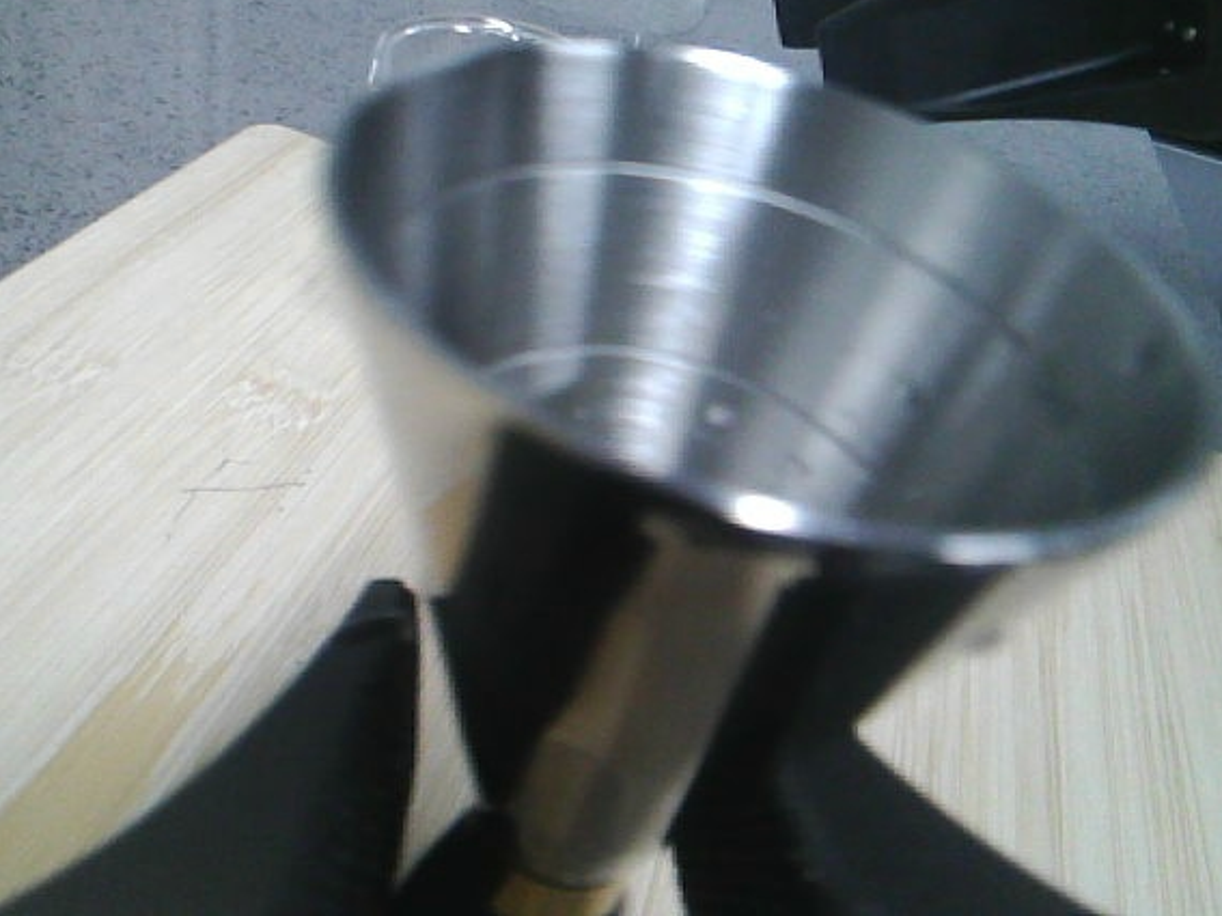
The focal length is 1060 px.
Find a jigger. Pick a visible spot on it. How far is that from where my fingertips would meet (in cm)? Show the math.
Where the fingertips would meet: pixel (547, 657), depth ~ 11.6 cm
Jigger: pixel (753, 378), depth ~ 7.7 cm
Forward = object depth - fingertip depth = 7.7 - 11.6 = -3.9 cm
Right of the fingertips ~ 1.5 cm
Down from the fingertips ~ -3.1 cm
Total distance = sqrt(forward**2 + right**2 + down**2) = sqrt((-3.9)**2 + 1.5**2 + (-3.1)**2) = 5.2 cm
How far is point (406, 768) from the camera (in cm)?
10.0
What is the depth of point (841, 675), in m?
0.05
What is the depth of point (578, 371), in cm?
7.8
